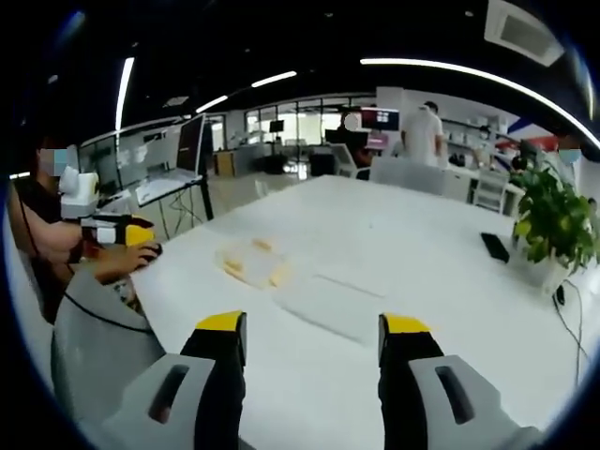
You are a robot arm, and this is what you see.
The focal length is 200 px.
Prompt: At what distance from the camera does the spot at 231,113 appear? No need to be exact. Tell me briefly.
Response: Its depth is about 535 centimetres.

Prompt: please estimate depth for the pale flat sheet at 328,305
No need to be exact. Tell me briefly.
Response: Close to 33 centimetres.

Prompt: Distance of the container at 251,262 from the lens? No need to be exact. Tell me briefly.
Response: I'd say 43 centimetres.

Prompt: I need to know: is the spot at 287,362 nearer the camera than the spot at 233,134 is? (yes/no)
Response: Yes

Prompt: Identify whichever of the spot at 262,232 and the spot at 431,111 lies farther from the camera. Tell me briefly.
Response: The spot at 431,111 sits farther back.

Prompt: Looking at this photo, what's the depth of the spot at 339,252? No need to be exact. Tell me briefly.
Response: 47 centimetres from the camera.

